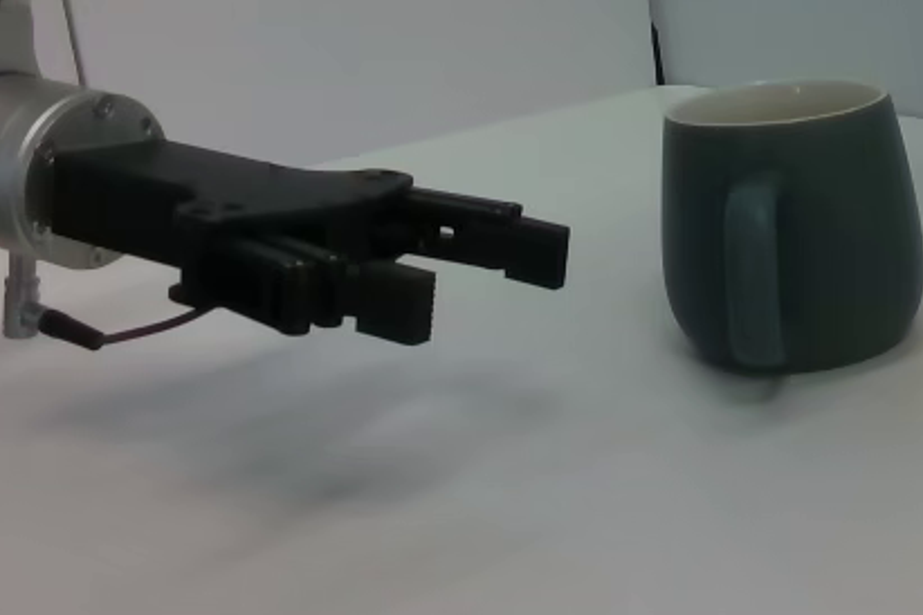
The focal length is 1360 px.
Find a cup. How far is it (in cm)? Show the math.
Location: (791, 225)
Endpoints: (660, 239), (920, 217)
Apparent size = sqrt((920 - 660)**2 + (239 - 217)**2) = 261 px
True size ~ 9.3 cm
Depth = focal length * true size / apparent size = 1360 * 9.3 / 261 = 48.5 cm
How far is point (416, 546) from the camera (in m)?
0.382
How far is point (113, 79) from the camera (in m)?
0.849
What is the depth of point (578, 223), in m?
0.700
